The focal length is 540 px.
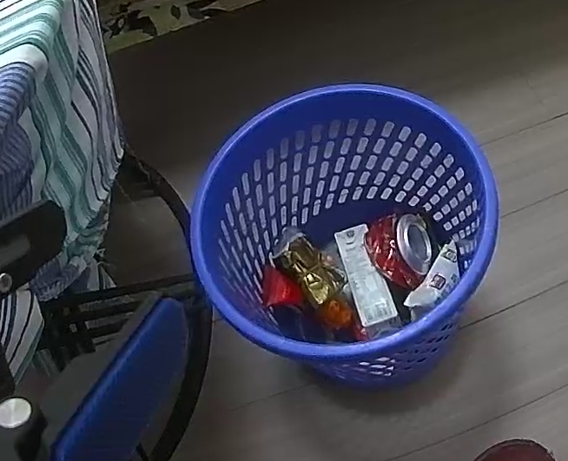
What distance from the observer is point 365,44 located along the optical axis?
0.845 m

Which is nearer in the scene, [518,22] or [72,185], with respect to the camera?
[72,185]

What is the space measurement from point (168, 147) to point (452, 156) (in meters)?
0.523

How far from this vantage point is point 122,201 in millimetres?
816

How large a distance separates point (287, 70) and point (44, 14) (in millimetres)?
591

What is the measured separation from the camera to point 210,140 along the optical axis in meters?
0.830

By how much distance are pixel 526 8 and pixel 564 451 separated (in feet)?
2.367

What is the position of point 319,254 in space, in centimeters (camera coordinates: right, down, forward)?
(3.9, 2.7, 59.6)

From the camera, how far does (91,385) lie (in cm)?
8.8

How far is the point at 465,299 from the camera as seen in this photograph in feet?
1.188

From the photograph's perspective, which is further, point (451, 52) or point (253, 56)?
point (253, 56)

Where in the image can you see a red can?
(398,243)

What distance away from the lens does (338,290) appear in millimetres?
566

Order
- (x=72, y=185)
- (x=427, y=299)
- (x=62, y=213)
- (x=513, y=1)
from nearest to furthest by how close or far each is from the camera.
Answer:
(x=62, y=213) → (x=72, y=185) → (x=427, y=299) → (x=513, y=1)

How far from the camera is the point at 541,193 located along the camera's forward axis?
0.644 m

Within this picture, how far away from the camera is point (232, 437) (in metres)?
0.616

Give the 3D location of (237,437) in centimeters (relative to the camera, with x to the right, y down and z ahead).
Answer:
(-6.5, 25.0, 61.5)

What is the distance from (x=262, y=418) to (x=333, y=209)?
26.6 cm
